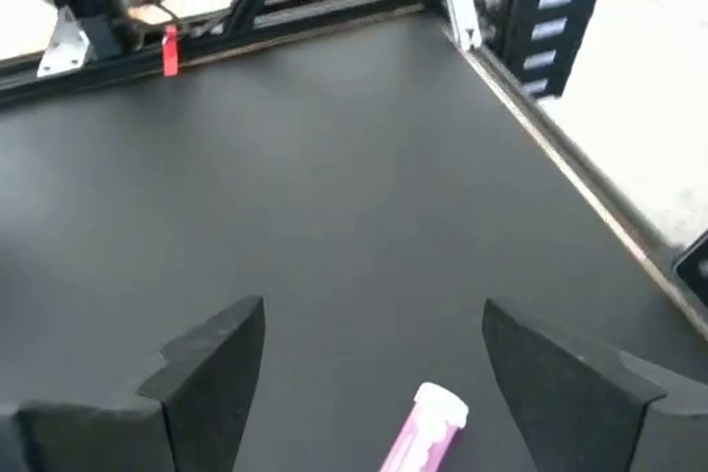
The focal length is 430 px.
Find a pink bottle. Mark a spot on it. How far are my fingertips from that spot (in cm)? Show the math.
Where the fingertips would meet: at (376, 314), depth ~ 11.0 cm
Pink bottle: at (428, 425), depth ~ 20.8 cm
Ahead = object depth - fingertip depth = 20.8 - 11.0 = 9.8 cm
Right of the fingertips ~ 3.5 cm
Down from the fingertips ~ 7.2 cm
Total distance = sqrt(ahead**2 + right**2 + down**2) = sqrt(9.8**2 + 3.5**2 + 7.2**2) = 12.7 cm
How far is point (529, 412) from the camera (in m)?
0.085
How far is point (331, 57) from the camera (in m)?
0.449
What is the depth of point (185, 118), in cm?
41.2
